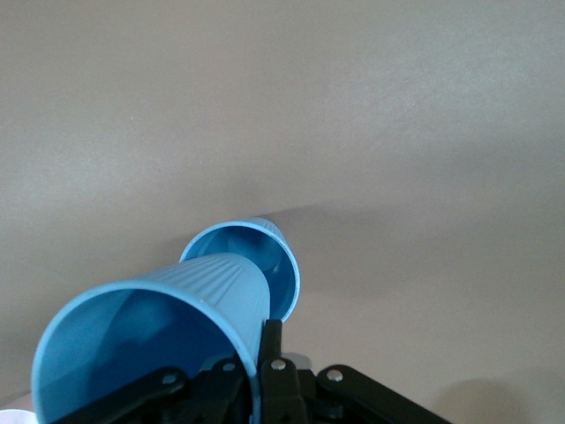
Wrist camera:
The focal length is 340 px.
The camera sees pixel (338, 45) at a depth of 31 cm.
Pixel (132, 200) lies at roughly 34 cm from the camera.
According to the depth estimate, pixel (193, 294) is 12 cm from the camera.
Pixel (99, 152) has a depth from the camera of 33 cm.
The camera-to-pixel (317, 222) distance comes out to 33 cm.
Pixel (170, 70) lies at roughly 32 cm from the camera.
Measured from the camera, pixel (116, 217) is 34 cm away.
